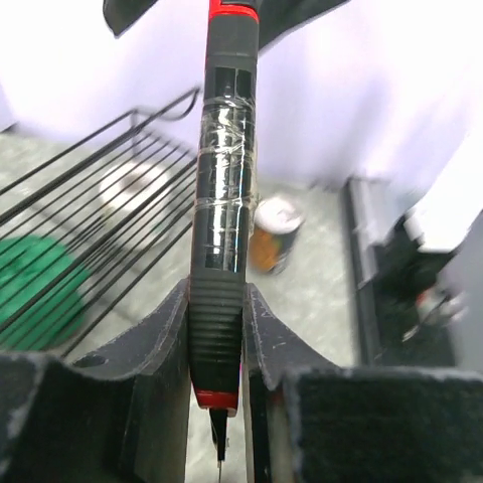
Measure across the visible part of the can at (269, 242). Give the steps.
Real size ≈ 11.9 cm
Opposite edges: (259, 269), (286, 198)
Apparent size = √((286 − 259)² + (269 − 198)²) = 76 px
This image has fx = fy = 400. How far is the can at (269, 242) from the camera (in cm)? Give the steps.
Distance = focal length × real size ÷ apparent size = 400 × 11.9 ÷ 76 = 62.6 cm
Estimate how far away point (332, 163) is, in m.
0.82
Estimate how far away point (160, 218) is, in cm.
63.0
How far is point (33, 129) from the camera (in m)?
0.83
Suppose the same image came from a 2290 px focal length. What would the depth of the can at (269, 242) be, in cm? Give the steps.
Distance = focal length × real size ÷ apparent size = 2290 × 11.9 ÷ 76 = 358.6 cm
